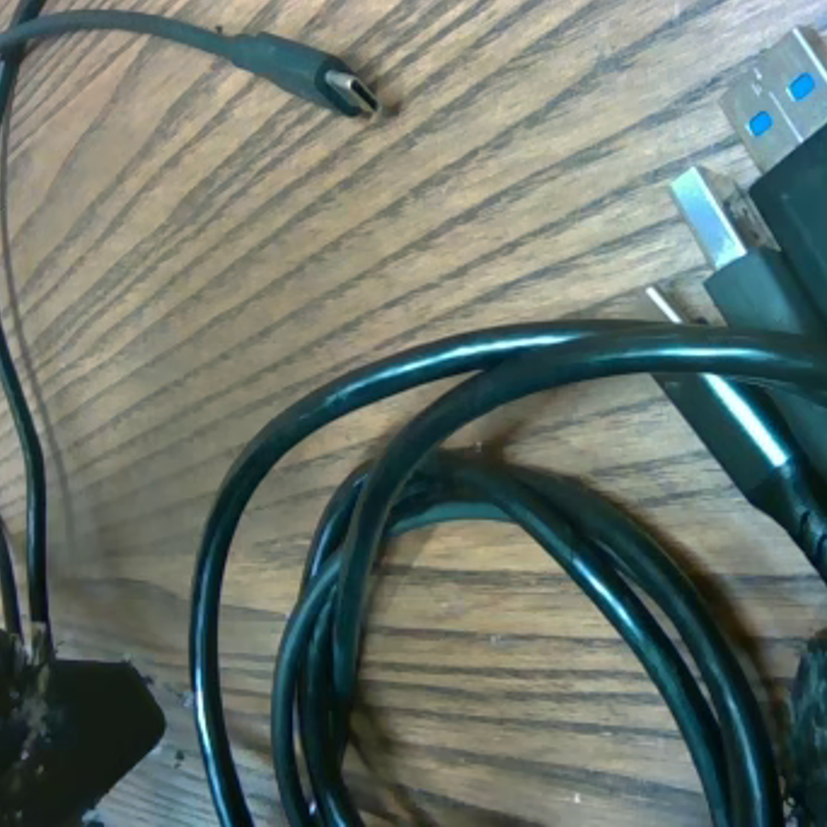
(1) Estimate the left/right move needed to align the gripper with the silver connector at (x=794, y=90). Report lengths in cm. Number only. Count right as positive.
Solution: 4.6
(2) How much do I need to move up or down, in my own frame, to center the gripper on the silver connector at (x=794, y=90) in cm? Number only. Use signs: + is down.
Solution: -6.5
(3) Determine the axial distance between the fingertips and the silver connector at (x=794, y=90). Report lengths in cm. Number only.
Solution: 3.0
